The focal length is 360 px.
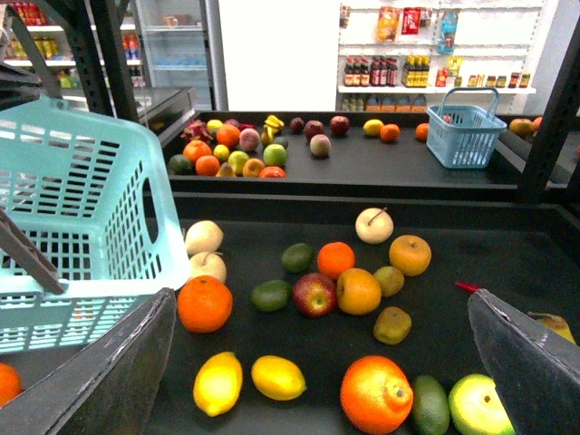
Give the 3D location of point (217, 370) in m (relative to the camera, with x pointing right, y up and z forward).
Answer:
(-0.104, -0.210, 0.511)

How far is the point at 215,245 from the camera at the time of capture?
2.646 feet

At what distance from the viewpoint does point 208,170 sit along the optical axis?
116.0 cm

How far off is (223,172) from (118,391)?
104.7cm

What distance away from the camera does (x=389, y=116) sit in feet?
5.089

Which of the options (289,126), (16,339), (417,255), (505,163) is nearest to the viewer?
(16,339)

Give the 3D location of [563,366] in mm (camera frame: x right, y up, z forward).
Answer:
(53, -28, 69)

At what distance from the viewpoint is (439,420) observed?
46.0 cm

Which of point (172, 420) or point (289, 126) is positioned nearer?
point (172, 420)

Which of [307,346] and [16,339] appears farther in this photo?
[307,346]

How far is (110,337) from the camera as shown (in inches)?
3.07

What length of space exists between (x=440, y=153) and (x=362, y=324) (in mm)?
811

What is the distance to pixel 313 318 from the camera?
0.657 meters

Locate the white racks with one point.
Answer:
(435, 89)

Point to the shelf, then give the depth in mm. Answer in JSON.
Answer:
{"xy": [507, 262], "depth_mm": 784}

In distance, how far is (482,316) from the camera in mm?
94

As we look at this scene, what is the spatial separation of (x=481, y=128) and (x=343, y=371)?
0.922 m

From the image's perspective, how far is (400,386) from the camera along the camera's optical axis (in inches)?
17.99

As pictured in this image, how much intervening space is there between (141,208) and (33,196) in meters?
0.170

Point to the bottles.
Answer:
[422, 71]
